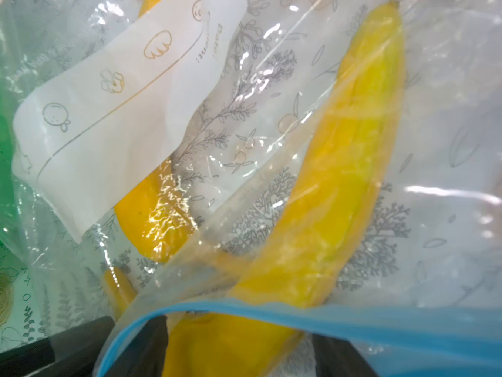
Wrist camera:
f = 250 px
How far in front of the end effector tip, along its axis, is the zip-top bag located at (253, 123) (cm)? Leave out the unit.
7.4
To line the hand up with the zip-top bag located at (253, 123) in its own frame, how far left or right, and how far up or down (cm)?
0.9 right and 5.5 up
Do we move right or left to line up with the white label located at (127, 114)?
left
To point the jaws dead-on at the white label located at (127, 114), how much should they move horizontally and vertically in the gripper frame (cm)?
5.4 left and 6.2 up
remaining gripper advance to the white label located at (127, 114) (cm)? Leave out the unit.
6.2
